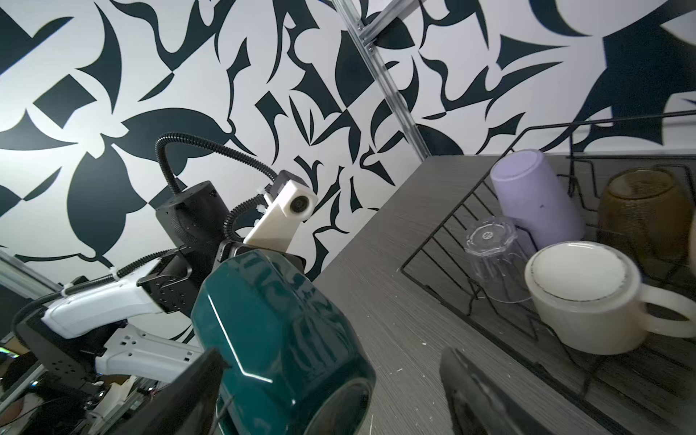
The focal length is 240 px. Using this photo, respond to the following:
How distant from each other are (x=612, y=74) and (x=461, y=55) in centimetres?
26.0

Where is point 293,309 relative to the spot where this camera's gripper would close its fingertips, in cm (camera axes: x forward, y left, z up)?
(4.0, 2.0, 0.4)

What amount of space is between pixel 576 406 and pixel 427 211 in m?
0.435

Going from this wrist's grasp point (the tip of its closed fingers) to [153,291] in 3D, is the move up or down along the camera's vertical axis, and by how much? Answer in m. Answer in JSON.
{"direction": "down", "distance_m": 0.037}

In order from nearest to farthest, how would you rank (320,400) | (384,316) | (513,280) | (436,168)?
(320,400), (513,280), (384,316), (436,168)

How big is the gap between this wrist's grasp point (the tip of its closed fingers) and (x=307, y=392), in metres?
0.026

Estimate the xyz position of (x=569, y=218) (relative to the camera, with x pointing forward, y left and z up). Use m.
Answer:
(0.325, -0.318, 0.002)

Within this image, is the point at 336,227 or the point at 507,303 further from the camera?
the point at 336,227

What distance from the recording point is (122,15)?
544mm

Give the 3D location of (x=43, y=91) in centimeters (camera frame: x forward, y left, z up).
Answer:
(52.3, 62.0, 26.0)

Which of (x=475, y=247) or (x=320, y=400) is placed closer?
(x=320, y=400)

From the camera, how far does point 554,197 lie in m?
0.316

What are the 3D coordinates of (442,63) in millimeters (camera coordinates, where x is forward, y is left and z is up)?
(601, -274, 361)

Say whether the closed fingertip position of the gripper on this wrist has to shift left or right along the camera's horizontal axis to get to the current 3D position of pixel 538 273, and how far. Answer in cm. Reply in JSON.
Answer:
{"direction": "right", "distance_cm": 22.6}

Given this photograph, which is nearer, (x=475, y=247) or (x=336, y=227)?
(x=475, y=247)

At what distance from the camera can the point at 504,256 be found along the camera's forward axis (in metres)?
0.310

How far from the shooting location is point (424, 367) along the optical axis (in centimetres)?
38.3

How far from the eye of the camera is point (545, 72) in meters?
0.457

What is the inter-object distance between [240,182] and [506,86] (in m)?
0.685

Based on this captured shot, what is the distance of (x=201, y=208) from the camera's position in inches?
11.04

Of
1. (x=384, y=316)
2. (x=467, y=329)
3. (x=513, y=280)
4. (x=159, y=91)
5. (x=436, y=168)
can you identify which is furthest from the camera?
(x=436, y=168)

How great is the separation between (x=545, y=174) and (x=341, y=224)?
0.595m

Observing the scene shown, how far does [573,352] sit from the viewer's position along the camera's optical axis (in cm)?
28.7

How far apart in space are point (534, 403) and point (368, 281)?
1.174ft

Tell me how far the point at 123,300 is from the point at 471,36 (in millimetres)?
763

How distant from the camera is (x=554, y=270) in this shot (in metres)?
0.256

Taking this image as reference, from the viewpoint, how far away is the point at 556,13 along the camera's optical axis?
0.395 metres
